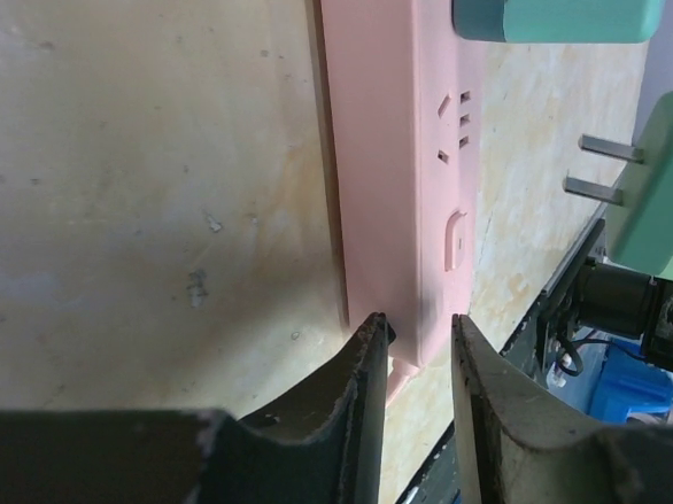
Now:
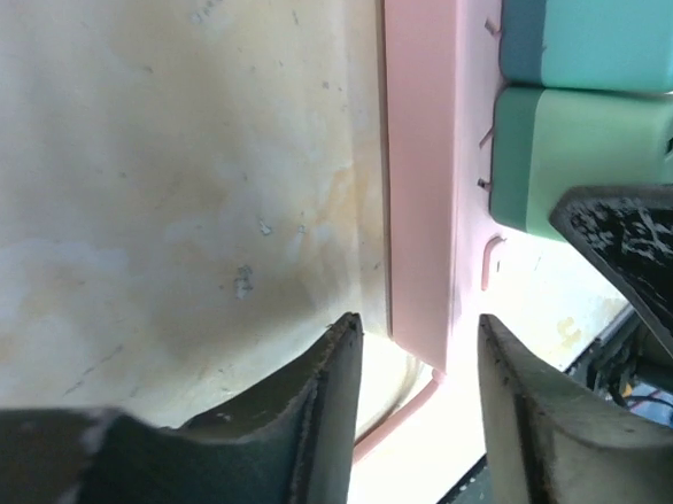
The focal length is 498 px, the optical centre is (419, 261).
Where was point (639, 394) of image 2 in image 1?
[579, 337]
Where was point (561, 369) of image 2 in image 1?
[514, 325]
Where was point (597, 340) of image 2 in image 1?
[543, 292]
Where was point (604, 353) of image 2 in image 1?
[551, 303]
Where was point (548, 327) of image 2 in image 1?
[501, 286]
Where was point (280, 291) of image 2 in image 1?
[239, 292]
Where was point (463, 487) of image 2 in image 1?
[436, 455]
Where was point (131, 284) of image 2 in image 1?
[65, 311]
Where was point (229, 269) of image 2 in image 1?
[179, 276]
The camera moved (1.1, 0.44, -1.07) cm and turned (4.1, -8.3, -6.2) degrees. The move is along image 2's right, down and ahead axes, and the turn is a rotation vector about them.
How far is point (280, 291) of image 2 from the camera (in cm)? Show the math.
Match in image 1: (239, 292)
Lens distortion: small
With the camera's turn undone = (239, 292) rotated by (-4.1, 8.3, 6.2) degrees = (312, 311)
Parallax in x = 312 - 280 = 32 px
Pixels from centre = 312 - 419 = -107 px
Depth = (focal length * move right - pixels from centre * move ahead) / parallax = (498 * 1.1 - (-107) * (-1.07)) / 32 = (547.8 - 114.49) / 32 = 433.31 / 32 = 13.5 cm
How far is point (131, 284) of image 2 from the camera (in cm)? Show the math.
Match in image 1: (65, 311)
Lens distortion: small
With the camera's turn undone = (65, 311) rotated by (-4.1, 8.3, 6.2) degrees = (157, 309)
Parallax in x = 157 - 131 = 26 px
Pixels from centre = 157 - 419 = -262 px
Depth = (focal length * move right - pixels from centre * move ahead) / parallax = (498 * 1.1 - (-262) * (-1.07)) / 26 = (547.8 - 280.34) / 26 = 267.46 / 26 = 10.3 cm
